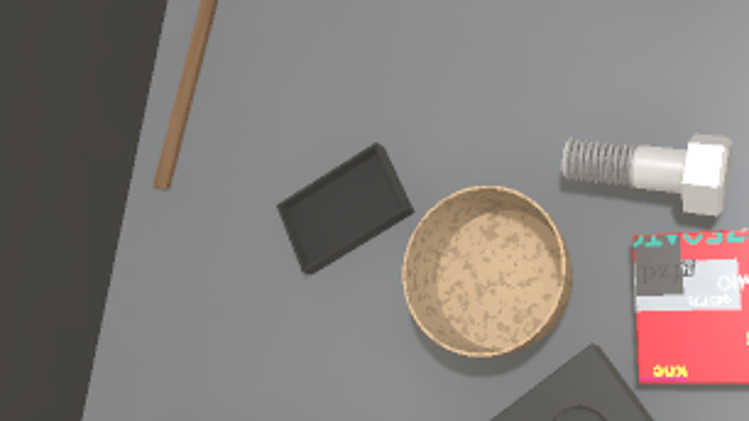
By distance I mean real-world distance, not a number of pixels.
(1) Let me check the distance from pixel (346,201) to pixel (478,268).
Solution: 0.086 m.
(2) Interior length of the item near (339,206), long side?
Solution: 0.063 m.
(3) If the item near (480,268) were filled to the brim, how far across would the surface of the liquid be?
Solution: 0.074 m.
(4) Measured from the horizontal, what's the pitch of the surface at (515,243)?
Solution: 0°.
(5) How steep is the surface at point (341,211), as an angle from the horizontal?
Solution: 0°.
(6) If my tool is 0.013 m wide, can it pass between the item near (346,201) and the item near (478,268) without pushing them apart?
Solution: Yes.
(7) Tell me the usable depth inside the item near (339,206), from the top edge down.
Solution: 0.008 m.
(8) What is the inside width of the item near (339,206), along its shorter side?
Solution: 0.038 m.
